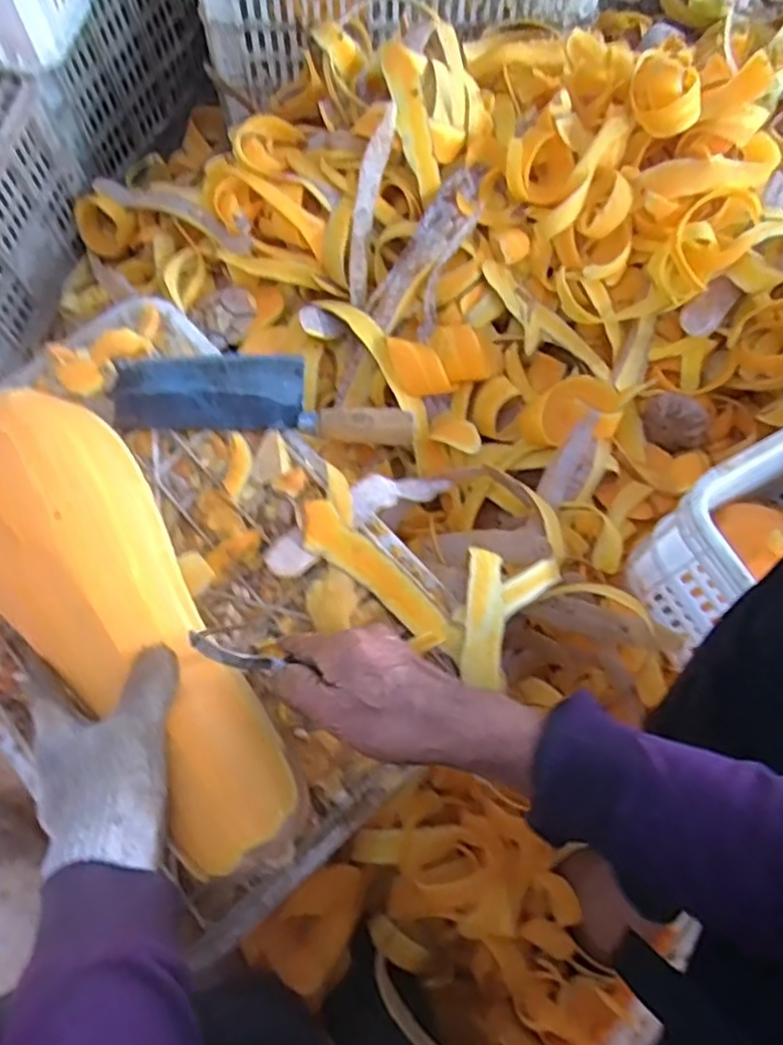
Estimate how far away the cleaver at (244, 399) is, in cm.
65.2
